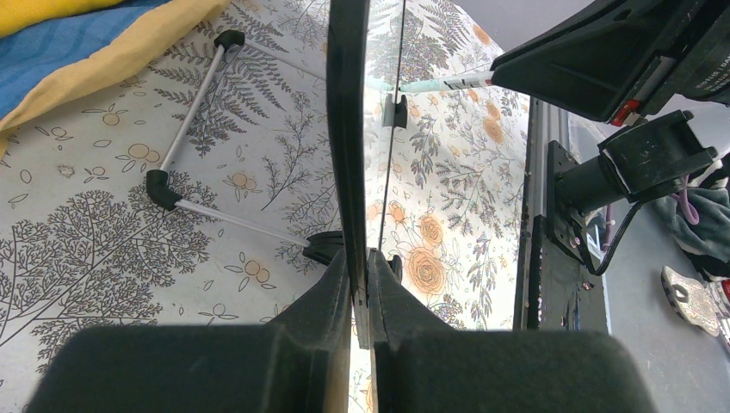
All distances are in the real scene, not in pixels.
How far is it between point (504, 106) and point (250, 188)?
16.60 inches

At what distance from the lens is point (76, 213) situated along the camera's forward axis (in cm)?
18.6

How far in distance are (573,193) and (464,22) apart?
314mm

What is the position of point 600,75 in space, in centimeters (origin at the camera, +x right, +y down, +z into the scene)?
(15.2, -8.8, 23.8)

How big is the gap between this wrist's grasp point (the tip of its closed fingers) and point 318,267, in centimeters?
11.0

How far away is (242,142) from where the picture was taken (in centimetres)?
26.0

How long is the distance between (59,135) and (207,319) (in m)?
0.13

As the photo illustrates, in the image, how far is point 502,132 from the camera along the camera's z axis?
0.49 meters

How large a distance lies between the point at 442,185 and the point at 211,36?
9.43 inches

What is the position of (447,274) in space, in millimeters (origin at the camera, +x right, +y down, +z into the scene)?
(70, 56, 320)

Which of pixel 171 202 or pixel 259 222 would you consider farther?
pixel 259 222

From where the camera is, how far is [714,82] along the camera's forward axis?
22.7 cm

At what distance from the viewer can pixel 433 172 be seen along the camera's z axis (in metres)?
0.37

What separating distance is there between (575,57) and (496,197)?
0.20 m

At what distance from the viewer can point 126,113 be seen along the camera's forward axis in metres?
0.22

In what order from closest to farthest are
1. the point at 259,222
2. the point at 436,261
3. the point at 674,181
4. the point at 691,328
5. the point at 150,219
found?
1. the point at 150,219
2. the point at 259,222
3. the point at 436,261
4. the point at 674,181
5. the point at 691,328

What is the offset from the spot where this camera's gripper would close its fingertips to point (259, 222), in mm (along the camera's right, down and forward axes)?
(-68, -11, 92)

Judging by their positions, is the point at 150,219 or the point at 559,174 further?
the point at 559,174

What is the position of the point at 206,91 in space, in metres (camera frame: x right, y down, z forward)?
(-0.113, -0.084, 0.260)

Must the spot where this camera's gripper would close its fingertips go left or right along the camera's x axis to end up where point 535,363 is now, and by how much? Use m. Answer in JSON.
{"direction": "right", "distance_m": 0.017}

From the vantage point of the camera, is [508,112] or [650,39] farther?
[508,112]

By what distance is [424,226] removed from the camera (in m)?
0.33

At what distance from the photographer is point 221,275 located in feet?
0.70

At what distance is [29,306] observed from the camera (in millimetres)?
163

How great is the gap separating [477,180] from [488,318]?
0.508ft

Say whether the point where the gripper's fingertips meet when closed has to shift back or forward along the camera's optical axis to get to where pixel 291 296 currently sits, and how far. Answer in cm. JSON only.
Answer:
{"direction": "forward", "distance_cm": 8.3}

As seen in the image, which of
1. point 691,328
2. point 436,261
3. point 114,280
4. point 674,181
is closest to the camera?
point 114,280
